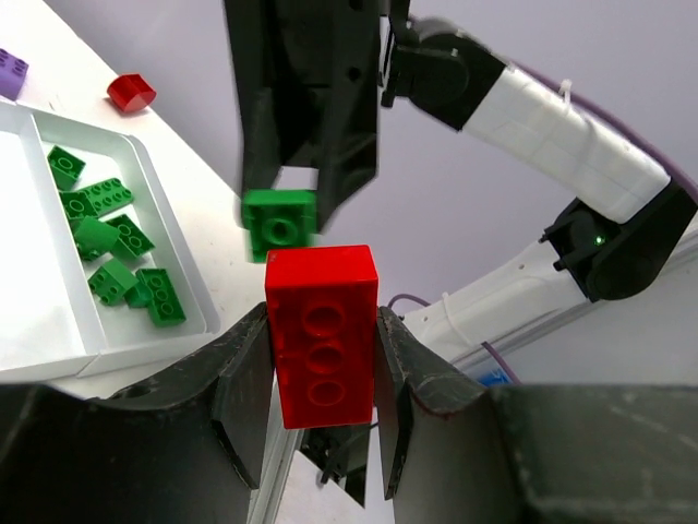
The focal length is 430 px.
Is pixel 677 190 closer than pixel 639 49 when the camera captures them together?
Yes

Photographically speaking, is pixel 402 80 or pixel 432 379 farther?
pixel 402 80

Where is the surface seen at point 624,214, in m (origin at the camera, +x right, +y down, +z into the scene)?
(0.252, -0.046, 0.376)

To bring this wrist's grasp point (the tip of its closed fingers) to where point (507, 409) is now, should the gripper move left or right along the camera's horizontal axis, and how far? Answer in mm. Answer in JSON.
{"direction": "right", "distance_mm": 19}

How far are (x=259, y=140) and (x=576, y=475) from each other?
22.2 centimetres

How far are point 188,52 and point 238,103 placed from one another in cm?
53.3

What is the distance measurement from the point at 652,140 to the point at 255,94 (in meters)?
0.622

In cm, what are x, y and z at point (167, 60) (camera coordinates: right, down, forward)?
(-27.3, -32.3, 66.8)

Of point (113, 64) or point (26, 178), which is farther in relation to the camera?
point (113, 64)

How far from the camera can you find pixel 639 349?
0.693 metres

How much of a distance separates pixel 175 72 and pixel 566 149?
1.948 feet

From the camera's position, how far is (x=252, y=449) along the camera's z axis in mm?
101

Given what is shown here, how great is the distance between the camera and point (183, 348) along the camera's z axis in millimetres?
418

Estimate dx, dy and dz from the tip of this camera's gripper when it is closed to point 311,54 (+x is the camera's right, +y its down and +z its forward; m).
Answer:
(-0.011, -0.131, 0.081)

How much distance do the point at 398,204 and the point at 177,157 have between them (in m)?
0.364

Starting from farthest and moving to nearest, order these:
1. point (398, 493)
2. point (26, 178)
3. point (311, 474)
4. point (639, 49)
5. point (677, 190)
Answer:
1. point (639, 49)
2. point (311, 474)
3. point (26, 178)
4. point (677, 190)
5. point (398, 493)

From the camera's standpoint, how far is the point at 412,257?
79.0 centimetres

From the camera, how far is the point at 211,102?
0.693m

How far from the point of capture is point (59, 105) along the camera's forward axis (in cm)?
50.4

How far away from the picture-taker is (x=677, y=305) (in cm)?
66.1

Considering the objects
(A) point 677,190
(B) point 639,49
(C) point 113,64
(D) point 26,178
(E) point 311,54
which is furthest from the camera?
(C) point 113,64

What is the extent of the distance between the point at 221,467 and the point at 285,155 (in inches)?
8.64

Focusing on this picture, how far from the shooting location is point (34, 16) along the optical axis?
0.557 metres

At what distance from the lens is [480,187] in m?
0.708

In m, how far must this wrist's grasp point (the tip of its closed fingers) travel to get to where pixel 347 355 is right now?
0.022

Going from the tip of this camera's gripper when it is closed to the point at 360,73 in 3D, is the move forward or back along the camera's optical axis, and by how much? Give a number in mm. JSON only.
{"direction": "forward", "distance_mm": 65}

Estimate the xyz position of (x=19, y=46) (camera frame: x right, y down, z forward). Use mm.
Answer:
(-383, -261, 505)
